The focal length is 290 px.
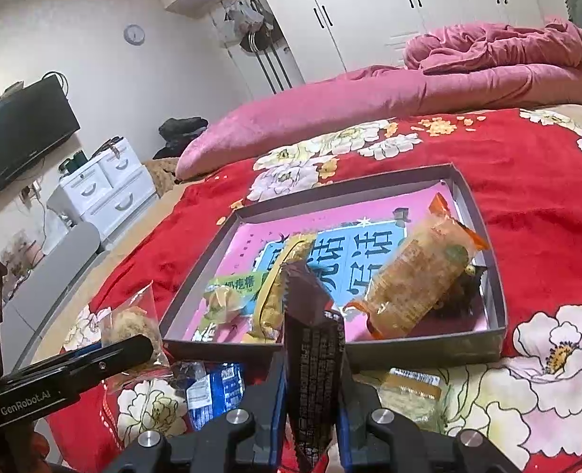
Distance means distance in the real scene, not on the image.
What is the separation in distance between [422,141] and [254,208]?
0.28 metres

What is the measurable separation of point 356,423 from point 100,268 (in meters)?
0.79

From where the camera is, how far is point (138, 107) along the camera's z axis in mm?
1995

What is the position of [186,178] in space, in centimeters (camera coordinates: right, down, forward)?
(-35.8, -20.7, 95.1)

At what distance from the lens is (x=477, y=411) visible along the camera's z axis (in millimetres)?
116

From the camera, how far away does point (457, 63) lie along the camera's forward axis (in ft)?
1.77

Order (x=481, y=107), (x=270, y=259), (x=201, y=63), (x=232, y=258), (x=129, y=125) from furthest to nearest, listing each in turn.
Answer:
1. (x=201, y=63)
2. (x=129, y=125)
3. (x=481, y=107)
4. (x=232, y=258)
5. (x=270, y=259)

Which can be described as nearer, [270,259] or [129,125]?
[270,259]

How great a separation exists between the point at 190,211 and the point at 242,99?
317.5 cm

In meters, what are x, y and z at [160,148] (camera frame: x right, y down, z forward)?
(-1.083, -0.768, 2.184)

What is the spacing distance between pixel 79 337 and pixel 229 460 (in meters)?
0.49

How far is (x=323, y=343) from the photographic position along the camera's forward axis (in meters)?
0.08

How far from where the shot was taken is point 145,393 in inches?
9.18

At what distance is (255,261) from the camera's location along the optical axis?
0.34 metres

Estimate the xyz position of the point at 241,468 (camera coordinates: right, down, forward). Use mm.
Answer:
(-14, 59, 57)

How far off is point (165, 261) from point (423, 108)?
0.62 metres

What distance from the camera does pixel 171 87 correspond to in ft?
7.64

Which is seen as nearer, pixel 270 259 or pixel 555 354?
pixel 555 354

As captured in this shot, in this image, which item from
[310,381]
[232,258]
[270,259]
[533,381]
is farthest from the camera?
[232,258]

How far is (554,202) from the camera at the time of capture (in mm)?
201

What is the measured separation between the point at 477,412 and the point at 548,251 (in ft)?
0.51

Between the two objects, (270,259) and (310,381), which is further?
(270,259)

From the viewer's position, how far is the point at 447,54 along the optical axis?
608 mm
